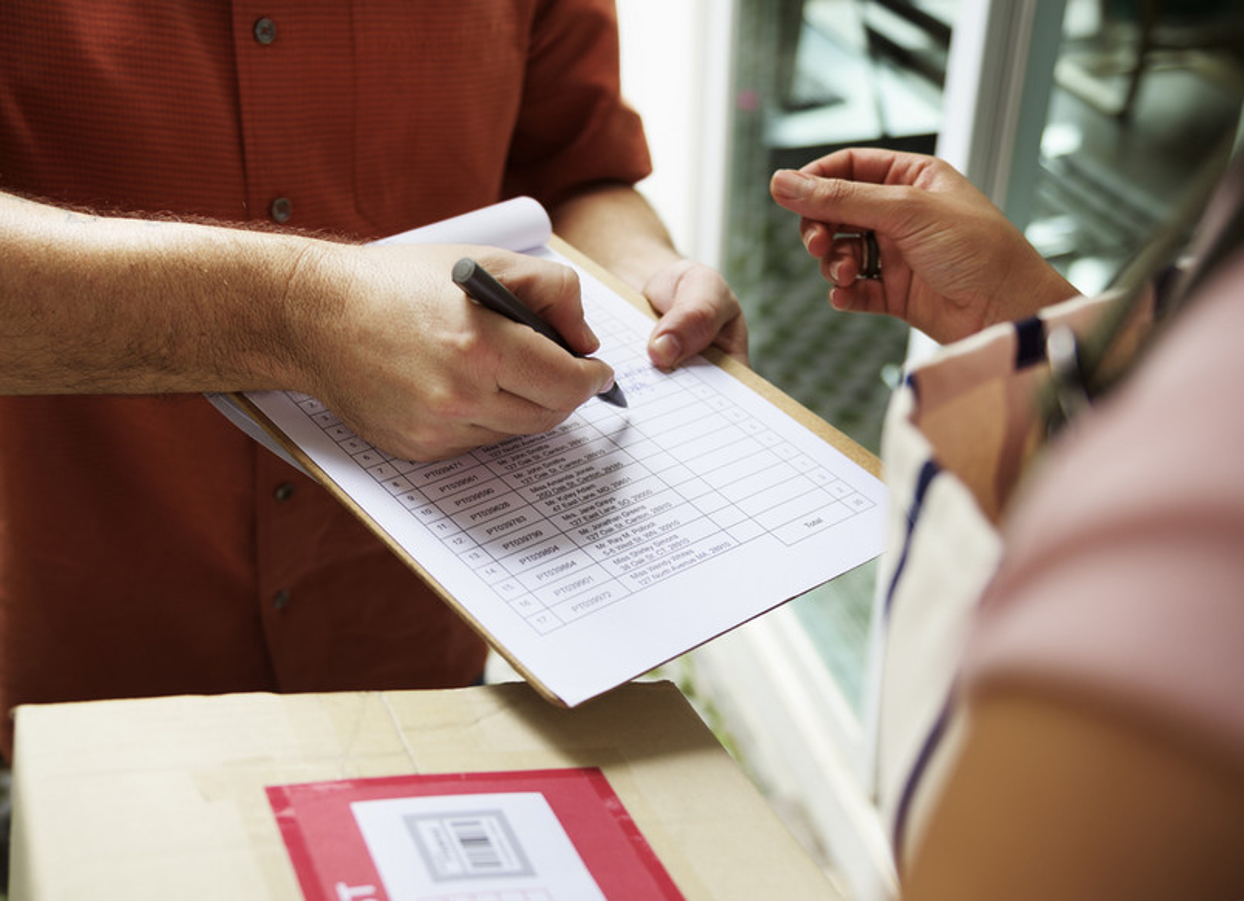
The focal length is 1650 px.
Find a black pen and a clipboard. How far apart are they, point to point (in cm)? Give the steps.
Black pen: at (513, 311), depth ≈ 87.4 cm
Clipboard: at (603, 495), depth ≈ 87.1 cm
Difference in the image plane ≈ 10.9 cm
Depth difference = 87.4 − 87.1 = 0.3 cm
Straight-line distance = √(difference in the image plane² + depth difference²) = √(10.9² + 0.3²) = 10.9 cm
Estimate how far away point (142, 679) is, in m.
1.153
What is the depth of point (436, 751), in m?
0.723
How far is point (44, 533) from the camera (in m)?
1.090
